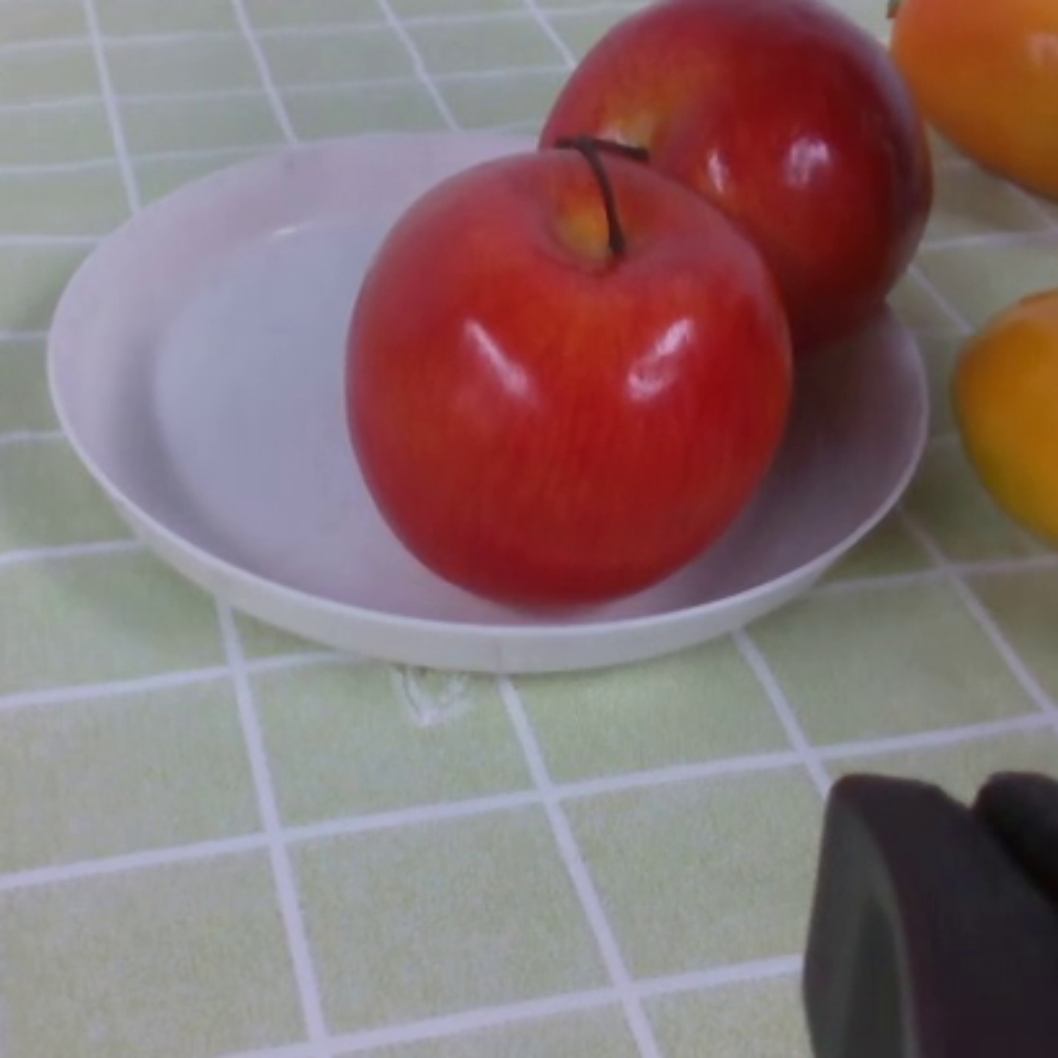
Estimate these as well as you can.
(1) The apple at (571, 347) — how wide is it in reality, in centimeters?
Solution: 7.8 centimeters
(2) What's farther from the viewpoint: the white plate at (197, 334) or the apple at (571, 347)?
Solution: the white plate
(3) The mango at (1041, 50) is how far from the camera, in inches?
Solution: 15.4 inches
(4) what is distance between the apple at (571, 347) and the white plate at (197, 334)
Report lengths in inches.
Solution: 5.3 inches
